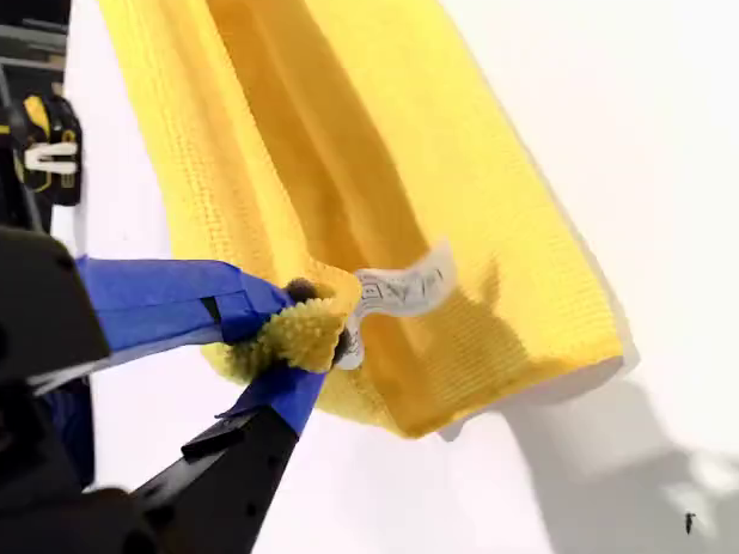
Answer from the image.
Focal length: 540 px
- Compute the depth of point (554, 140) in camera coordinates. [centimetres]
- 16.1 cm.
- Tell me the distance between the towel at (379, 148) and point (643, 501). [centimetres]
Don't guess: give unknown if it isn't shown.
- 14.5 cm.
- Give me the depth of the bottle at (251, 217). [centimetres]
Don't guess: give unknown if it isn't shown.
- unknown
